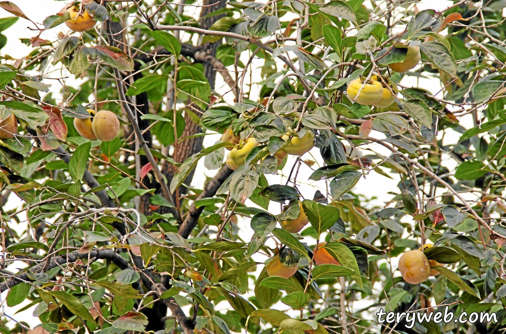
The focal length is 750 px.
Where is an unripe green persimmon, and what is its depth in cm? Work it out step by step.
Location: (365, 92)
Endpoints: (346, 90), (382, 93)
Size in the image = sqrt((382 - 346)^2 + (93 - 90)^2) = 36 px
True size ≈ 6.4 cm
Depth = focal length * true size / size in the image = 750 * 6.4 / 36 = 133.3 cm
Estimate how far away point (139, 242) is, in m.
1.36
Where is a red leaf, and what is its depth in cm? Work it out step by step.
Location: (56, 123)
Endpoints: (48, 106), (64, 141)
Size in the image = sqrt((64 - 48)^2 + (141 - 106)^2) = 38 px
True size ≈ 7.8 cm
Depth = focal length * true size / size in the image = 750 * 7.8 / 38 = 153.9 cm
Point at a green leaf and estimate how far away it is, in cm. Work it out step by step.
Location: (191, 165)
Endpoints: (169, 188), (228, 142)
Size in the image = sqrt((228 - 169)^2 + (188 - 142)^2) = 75 px
True size ≈ 13.9 cm
Depth = focal length * true size / size in the image = 750 * 13.9 / 75 = 139.0 cm
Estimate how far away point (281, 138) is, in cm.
128.2
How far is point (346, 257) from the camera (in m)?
1.33
